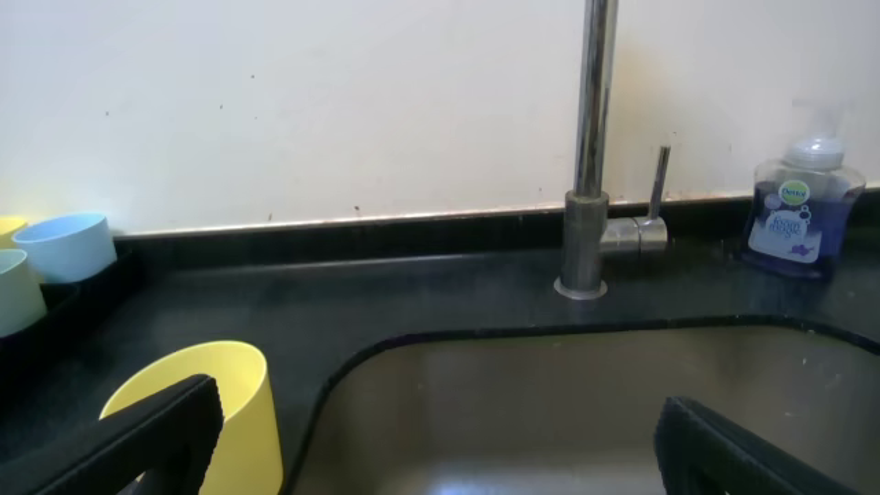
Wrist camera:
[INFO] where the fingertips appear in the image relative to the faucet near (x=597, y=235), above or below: Below
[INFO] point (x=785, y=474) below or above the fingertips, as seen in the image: Below
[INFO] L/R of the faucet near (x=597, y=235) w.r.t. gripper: Right
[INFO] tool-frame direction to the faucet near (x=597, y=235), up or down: Down
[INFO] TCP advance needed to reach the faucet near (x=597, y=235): 278 millimetres
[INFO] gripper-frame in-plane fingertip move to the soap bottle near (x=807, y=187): Right 317 millimetres and down 59 millimetres
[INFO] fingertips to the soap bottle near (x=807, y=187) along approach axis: 307 millimetres
